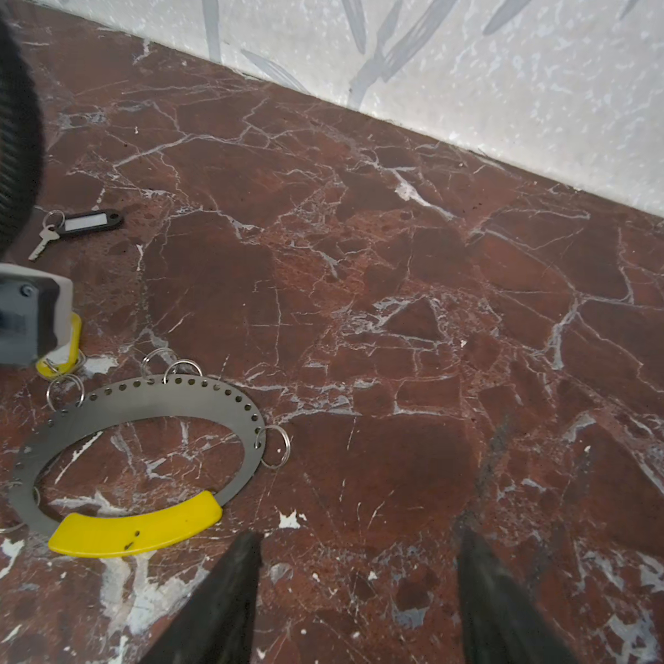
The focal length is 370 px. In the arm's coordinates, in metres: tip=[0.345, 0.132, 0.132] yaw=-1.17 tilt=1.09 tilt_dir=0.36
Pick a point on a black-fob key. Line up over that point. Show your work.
Black-fob key: pixel (103, 219)
Spot straight below the gripper: (333, 586)
Offset right in the image ≈ -0.195 m
Offset up in the image ≈ 0.241 m
Image right, in the arm's axes = (cos(yaw), sin(yaw)) = (cos(-1.17), sin(-1.17)) = (0.390, -0.921)
Image up, in the arm's axes = (-sin(yaw), cos(yaw)) = (0.921, 0.390)
Move = offset right × image right + offset up × image up = -0.195 × (0.390, -0.921) + 0.241 × (0.921, 0.390) = (0.146, 0.274) m
Target = tip + move = (0.345, 0.132) + (0.146, 0.274) = (0.491, 0.406) m
Length of the move = √(0.146² + 0.274²) = 0.310 m
Lined up to begin with (within 0.02 m)? 0.310 ≥ 0.02, so no
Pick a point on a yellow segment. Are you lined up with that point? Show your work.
Yellow segment: pixel (88, 535)
Spot straight below the gripper: (333, 586)
Offset right in the image ≈ -0.128 m
Offset up in the image ≈ 0.022 m
Image right, in the arm's axes = (cos(yaw), sin(yaw)) = (cos(-1.17), sin(-1.17)) = (0.390, -0.921)
Image up, in the arm's axes = (-sin(yaw), cos(yaw)) = (0.921, 0.390)
Move = offset right × image right + offset up × image up = -0.128 × (0.390, -0.921) + 0.022 × (0.921, 0.390) = (-0.030, 0.126) m
Target = tip + move = (0.345, 0.132) + (-0.030, 0.126) = (0.315, 0.258) m
Length of the move = √((-0.030)² + 0.126²) = 0.130 m
Lined up (within 0.02 m)? 0.130 ≥ 0.02, so no
